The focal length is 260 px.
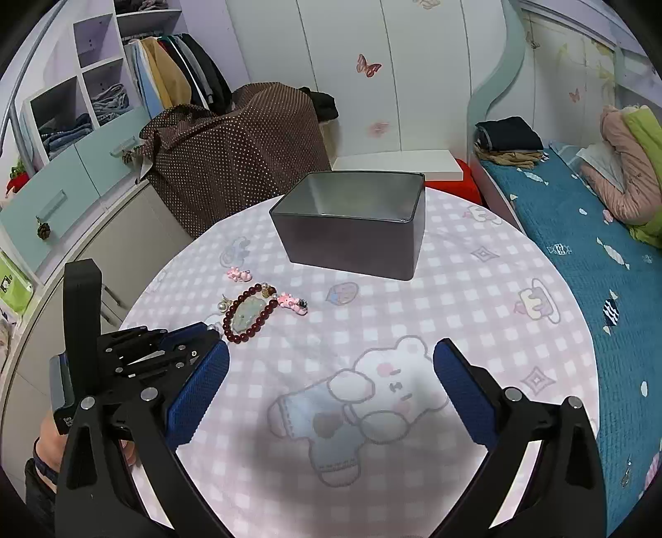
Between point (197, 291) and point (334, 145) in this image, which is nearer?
point (197, 291)

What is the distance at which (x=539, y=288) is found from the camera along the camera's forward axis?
18.9 centimetres

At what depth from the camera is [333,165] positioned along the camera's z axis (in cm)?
128.0

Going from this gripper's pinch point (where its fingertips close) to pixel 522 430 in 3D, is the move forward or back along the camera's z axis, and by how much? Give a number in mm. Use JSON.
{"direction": "back", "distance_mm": 84}

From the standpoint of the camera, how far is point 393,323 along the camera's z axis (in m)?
0.210

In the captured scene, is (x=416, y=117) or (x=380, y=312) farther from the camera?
(x=416, y=117)

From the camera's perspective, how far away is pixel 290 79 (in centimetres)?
105.2

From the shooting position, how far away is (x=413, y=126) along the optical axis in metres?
1.145

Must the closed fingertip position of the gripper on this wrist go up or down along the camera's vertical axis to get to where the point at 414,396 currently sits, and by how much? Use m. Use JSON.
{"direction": "down", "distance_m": 0.055}

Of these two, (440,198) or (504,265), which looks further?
(440,198)

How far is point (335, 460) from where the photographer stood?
0.140 m

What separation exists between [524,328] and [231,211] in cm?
84.1

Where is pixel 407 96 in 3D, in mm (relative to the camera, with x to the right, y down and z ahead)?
(386, -873, 1030)

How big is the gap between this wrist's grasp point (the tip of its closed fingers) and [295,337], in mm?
101

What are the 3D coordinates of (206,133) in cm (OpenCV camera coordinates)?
(-36.1, -39.7, 60.3)

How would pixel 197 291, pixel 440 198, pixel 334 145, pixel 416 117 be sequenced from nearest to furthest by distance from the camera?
pixel 197 291 < pixel 440 198 < pixel 416 117 < pixel 334 145

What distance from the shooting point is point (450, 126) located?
109.0 cm

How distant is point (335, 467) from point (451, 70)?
1452 mm

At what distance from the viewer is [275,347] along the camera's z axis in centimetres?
21.8

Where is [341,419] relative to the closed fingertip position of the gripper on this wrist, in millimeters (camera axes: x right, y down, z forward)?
(7, 71, 32)

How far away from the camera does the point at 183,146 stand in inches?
25.48

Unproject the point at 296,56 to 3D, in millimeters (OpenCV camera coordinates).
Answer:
(-171, -1080, 949)

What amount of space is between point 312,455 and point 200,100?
1.317 meters

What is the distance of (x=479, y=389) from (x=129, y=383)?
19.7 centimetres

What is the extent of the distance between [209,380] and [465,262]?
0.244 meters

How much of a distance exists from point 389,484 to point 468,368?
111 millimetres

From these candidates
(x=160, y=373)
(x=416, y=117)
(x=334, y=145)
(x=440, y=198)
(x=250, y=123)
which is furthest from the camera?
(x=334, y=145)
